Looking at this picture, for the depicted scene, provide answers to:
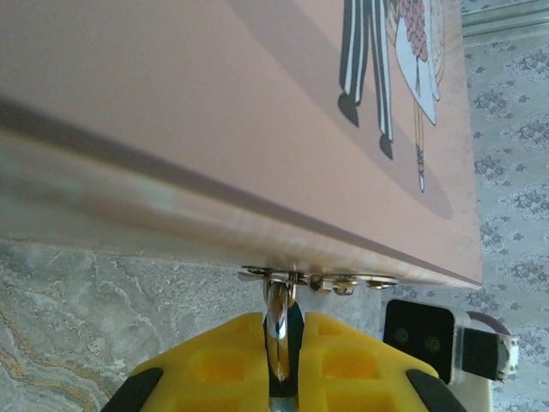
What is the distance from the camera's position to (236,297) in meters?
0.216

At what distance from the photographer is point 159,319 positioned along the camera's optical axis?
0.530ft

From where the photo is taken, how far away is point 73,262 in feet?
0.409

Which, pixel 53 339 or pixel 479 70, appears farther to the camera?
pixel 479 70

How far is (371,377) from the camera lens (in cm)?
6.7

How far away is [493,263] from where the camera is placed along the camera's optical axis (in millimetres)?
574

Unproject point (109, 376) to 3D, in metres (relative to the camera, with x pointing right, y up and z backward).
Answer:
(-0.071, -0.071, -0.139)

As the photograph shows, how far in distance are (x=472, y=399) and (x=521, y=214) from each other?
0.500m

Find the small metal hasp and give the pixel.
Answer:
[317, 278]

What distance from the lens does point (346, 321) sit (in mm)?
426

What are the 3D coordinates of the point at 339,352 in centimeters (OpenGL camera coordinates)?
(1.3, -3.0, -7.0)

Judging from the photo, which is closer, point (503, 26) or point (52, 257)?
point (52, 257)

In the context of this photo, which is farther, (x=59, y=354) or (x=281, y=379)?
(x=59, y=354)

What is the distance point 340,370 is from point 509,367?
6.51 inches

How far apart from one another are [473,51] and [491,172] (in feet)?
0.734

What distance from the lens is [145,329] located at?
0.155m

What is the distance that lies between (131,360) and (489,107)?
26.12 inches

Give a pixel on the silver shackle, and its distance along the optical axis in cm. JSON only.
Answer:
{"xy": [276, 330], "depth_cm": 7.2}

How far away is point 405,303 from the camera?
20.0 cm
